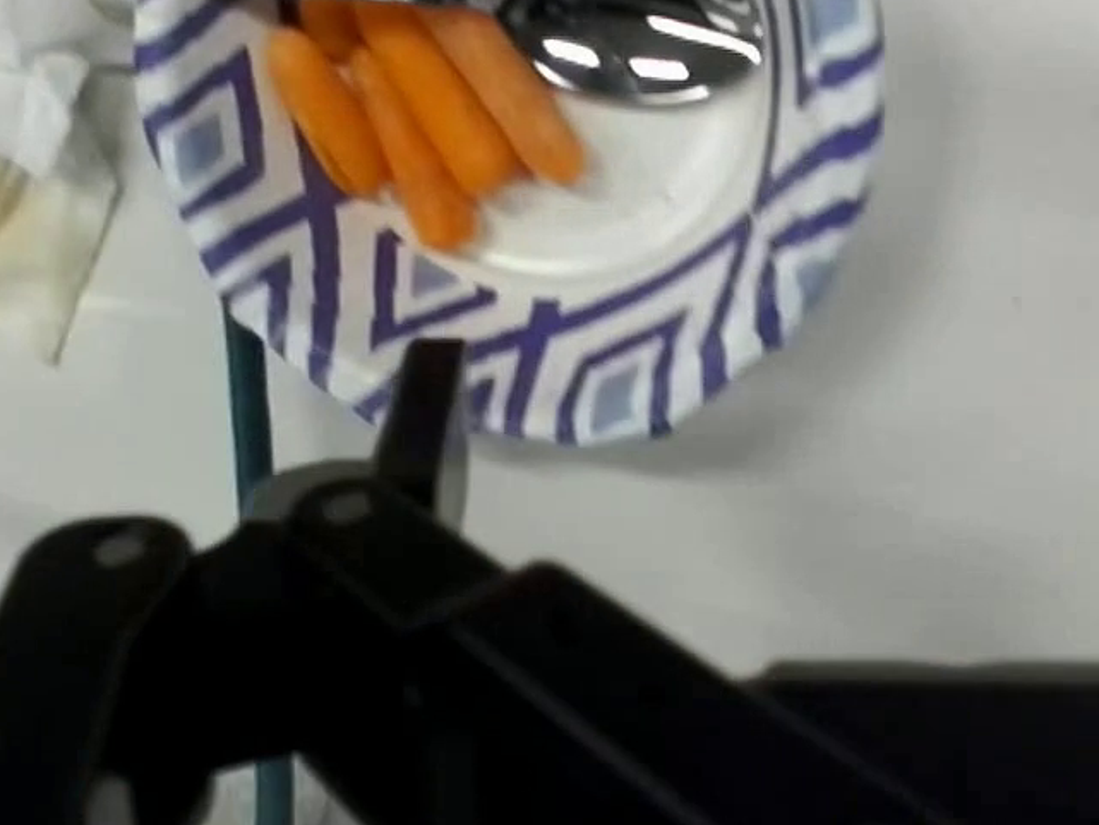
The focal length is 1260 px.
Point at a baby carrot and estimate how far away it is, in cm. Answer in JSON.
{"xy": [323, 107], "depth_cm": 26.2}
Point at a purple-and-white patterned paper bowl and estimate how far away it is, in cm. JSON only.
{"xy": [643, 278], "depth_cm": 26.9}
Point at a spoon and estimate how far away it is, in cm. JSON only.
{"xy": [628, 18], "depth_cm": 25.6}
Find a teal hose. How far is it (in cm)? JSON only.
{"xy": [261, 421], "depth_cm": 27.8}
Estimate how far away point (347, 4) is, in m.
0.264
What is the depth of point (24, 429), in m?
0.348
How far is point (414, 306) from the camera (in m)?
0.269
